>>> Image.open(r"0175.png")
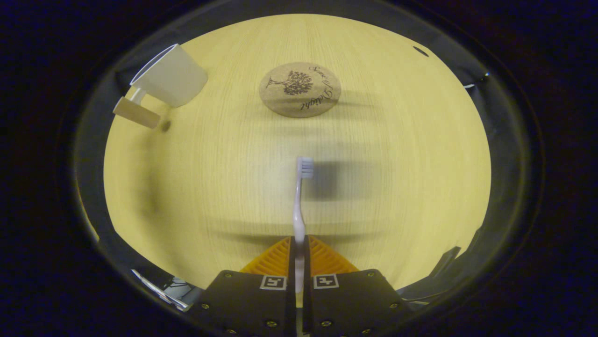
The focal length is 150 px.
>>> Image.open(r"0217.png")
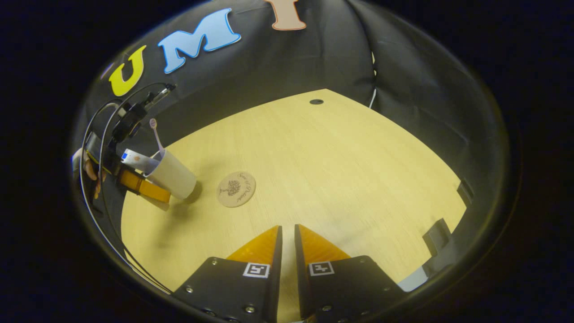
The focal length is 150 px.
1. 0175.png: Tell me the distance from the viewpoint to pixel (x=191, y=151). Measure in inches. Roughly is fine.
6 in
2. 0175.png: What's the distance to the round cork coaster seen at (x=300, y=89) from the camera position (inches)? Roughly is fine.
6 in
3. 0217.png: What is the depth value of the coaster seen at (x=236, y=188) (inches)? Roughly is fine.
12 in
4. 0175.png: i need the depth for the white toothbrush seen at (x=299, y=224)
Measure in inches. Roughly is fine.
5 in
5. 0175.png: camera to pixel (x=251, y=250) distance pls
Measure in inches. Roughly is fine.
6 in
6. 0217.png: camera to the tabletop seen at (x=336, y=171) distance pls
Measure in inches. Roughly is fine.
11 in
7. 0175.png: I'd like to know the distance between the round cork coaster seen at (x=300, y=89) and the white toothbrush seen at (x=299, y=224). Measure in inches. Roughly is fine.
6 in
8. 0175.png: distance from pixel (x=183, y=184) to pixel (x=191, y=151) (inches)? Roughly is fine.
2 in
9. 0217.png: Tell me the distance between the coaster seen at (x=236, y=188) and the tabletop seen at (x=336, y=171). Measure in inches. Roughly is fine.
8 in
